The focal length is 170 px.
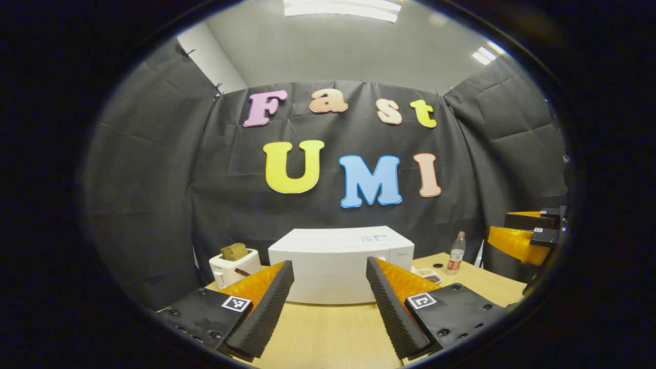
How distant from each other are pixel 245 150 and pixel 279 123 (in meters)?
0.298

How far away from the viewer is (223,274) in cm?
40.5

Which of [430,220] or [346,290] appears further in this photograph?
[430,220]

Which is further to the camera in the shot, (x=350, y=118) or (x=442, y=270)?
(x=350, y=118)

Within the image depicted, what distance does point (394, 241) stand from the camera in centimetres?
46.6

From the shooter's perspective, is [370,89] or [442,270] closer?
[442,270]

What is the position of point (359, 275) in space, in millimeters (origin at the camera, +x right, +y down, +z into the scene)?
(88, 292, 413)

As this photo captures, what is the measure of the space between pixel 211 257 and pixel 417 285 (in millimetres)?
1099

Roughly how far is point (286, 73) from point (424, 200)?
8.939ft

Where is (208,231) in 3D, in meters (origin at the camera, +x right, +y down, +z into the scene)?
(-0.722, 0.294, 0.747)

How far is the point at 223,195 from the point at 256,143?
1.335 feet

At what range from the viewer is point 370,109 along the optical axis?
3.176ft

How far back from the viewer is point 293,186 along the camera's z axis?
0.883 metres

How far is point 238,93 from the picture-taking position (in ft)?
3.158

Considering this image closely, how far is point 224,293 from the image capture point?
6.6cm

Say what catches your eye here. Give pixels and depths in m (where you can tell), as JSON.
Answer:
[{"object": "plastic bottle", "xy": [454, 253], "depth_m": 0.485}, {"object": "dish", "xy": [429, 276], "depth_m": 0.523}, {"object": "white toaster", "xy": [232, 266], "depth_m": 0.439}, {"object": "white microwave", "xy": [336, 263], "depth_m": 0.417}, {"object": "wooden table", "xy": [328, 333]}]

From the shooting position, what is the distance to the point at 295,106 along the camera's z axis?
38.93 inches

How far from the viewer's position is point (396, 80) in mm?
1937
